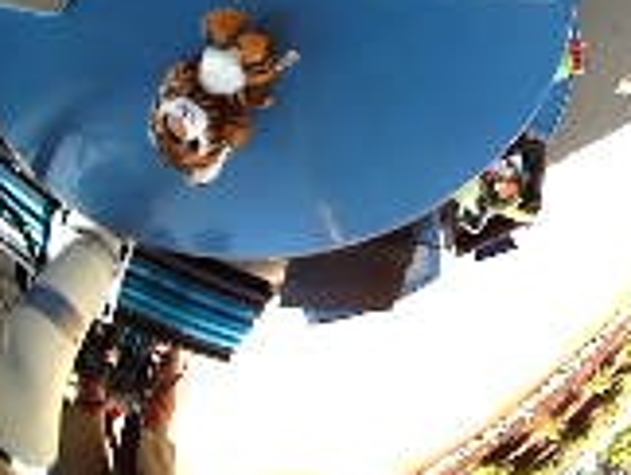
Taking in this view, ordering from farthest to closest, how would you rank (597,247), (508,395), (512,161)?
(508,395) → (597,247) → (512,161)

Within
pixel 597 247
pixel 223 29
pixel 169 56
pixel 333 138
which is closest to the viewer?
pixel 223 29

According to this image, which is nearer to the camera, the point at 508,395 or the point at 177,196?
the point at 177,196

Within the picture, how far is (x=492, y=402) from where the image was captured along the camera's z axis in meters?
2.919

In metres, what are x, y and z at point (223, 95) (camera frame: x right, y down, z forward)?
(-0.095, -0.131, 0.264)

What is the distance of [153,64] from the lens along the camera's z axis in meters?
0.280

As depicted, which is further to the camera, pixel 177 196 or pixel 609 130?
pixel 609 130

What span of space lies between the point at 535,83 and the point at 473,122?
6.27 inches

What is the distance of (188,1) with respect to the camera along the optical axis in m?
0.251

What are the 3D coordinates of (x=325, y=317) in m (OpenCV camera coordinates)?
(0.024, 0.237, 0.891)

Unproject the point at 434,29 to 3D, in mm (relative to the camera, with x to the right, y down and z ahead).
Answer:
(148, -272, 299)

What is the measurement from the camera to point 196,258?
0.480 meters

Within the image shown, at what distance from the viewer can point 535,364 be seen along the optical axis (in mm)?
2828

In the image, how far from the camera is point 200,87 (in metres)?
0.261

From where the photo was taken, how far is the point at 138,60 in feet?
0.901

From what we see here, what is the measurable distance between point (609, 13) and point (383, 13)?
2310 mm

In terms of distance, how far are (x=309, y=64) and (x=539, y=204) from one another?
1.285 m

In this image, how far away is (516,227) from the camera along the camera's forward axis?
1134 millimetres

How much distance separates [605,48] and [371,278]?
223.5cm

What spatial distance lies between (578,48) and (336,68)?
871 mm

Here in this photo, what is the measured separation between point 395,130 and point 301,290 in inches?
21.35

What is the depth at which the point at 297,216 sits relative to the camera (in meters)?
0.405

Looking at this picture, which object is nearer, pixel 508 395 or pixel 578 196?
pixel 578 196
